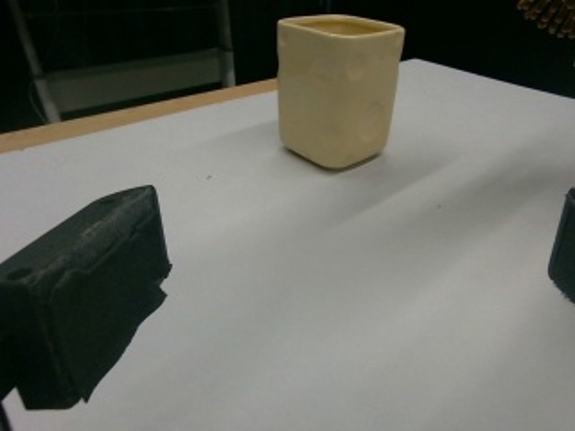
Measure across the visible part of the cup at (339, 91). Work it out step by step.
Real size: about 9.8 cm
Opposite edges: (279, 91), (396, 91)
Size in pixels = 396 - 279 = 117 px
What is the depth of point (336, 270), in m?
0.239
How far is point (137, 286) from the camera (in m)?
0.077
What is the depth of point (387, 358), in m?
0.190
